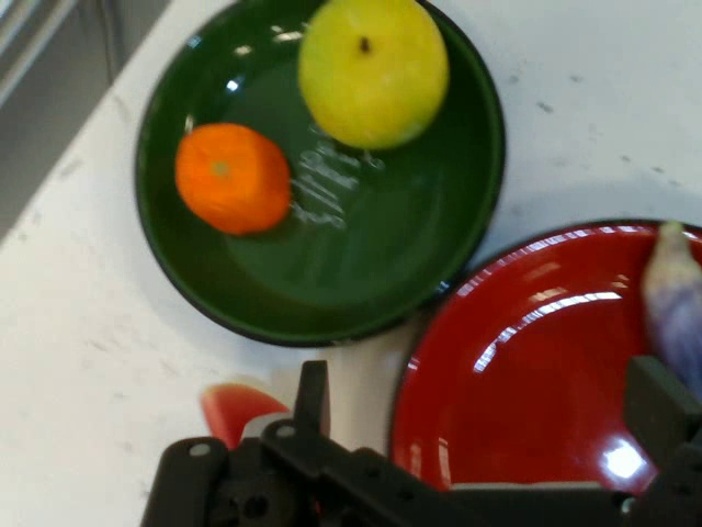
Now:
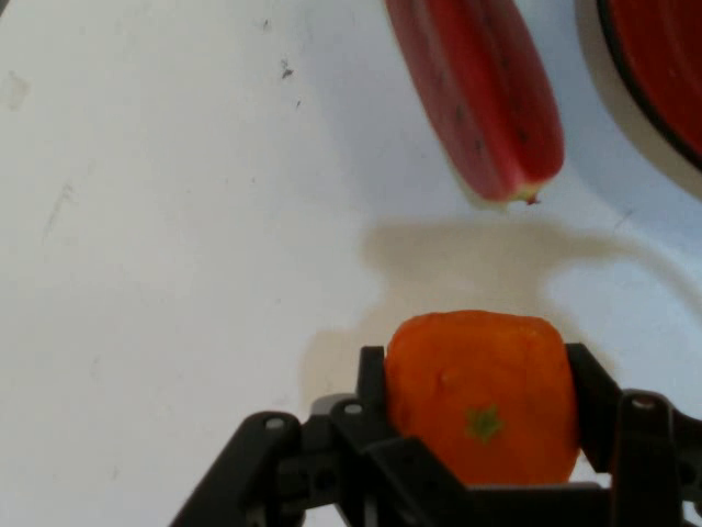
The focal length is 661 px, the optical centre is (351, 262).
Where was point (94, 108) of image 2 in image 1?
out of view
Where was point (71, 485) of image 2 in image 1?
out of view
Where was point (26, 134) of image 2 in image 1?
out of view
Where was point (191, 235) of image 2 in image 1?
out of view
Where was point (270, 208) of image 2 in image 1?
out of view
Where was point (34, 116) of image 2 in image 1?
out of view
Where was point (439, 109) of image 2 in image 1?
out of view
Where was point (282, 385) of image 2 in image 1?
out of view
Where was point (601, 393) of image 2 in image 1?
on the gripper
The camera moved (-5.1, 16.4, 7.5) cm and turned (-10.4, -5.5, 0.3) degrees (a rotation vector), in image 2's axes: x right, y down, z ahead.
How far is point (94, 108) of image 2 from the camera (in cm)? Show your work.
Match in image 1: out of view, so can't triangulate
Depth by eye ≈ 39.2 cm
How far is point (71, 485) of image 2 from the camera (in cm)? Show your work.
Match in image 1: out of view, so can't triangulate
Depth by eye ≈ 39.4 cm
